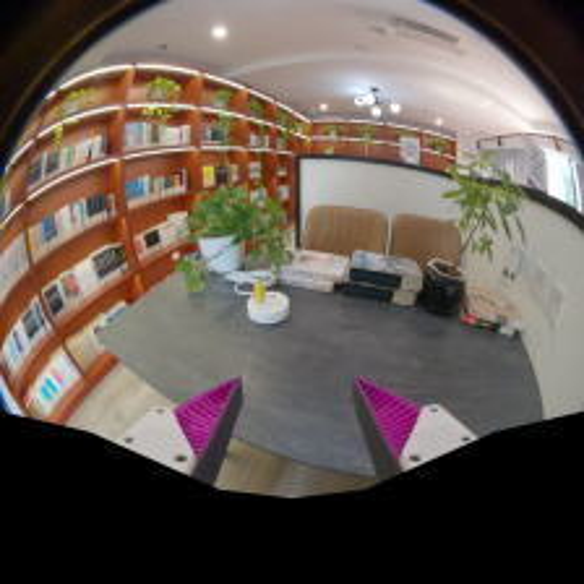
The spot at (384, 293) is 0.025 m above the tabletop.
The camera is 0.326 m above the tabletop.
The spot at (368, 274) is 0.069 m above the tabletop.
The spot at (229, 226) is 0.166 m above the tabletop.
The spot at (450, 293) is 0.071 m above the tabletop.
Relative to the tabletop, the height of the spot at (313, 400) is 0.000 m.
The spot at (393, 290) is 0.035 m above the tabletop.
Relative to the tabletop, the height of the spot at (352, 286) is 0.030 m.
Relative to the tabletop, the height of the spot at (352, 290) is 0.016 m.
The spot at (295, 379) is 0.000 m above the tabletop.
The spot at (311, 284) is 0.018 m above the tabletop.
